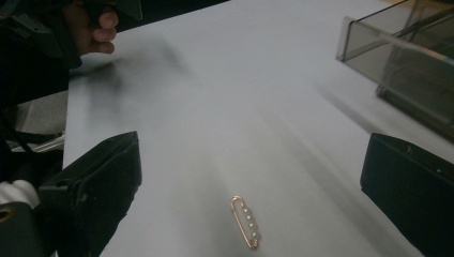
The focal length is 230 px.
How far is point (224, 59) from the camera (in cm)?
32.0
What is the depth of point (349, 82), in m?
0.252
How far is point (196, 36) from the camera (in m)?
0.379
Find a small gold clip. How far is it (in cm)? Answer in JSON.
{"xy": [251, 239], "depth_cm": 15.6}
